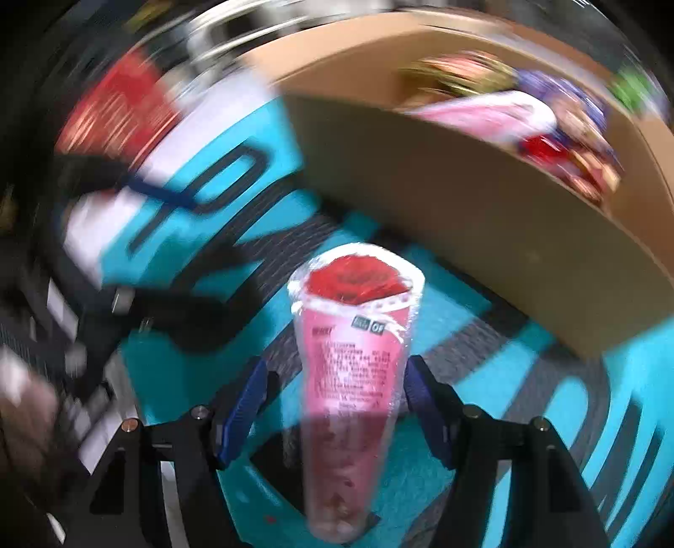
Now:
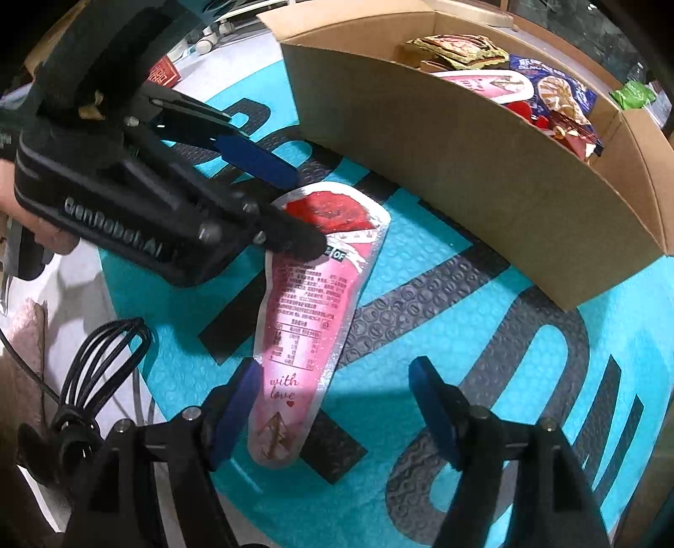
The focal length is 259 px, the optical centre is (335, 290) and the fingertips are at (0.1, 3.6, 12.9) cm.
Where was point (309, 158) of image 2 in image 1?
[318, 210]
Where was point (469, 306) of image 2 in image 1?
[489, 375]
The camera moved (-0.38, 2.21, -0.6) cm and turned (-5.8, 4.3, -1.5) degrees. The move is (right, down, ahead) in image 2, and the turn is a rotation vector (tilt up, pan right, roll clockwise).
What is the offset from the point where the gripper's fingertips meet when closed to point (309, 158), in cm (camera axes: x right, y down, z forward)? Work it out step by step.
Same point in image 1: (318, 210)
Lens distortion: too large to triangulate
Depth by eye ~ 16.6 cm
Right of the camera ~ -1.8 cm
Down from the camera ~ -9.3 cm
From the fingertips = (right, down, depth) - fingertips = (-1.8, -9.3, 16.6) - (0.1, 3.6, 12.9) = (-1.9, -12.9, 3.7) cm
Would the fingertips close on that exact spot? no
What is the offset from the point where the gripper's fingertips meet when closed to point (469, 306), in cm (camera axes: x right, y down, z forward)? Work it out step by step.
Same point in image 1: (489, 375)
Lens distortion: too large to triangulate
Depth by eye ~ 12.2 cm
Right of the camera ~ 7.0 cm
Down from the camera ~ 0.9 cm
From the fingertips = (right, down, depth) - fingertips = (7.0, 0.9, 12.2) - (0.1, 3.6, 12.9) = (6.9, -2.7, -0.7) cm
Would the fingertips close on that exact spot? no
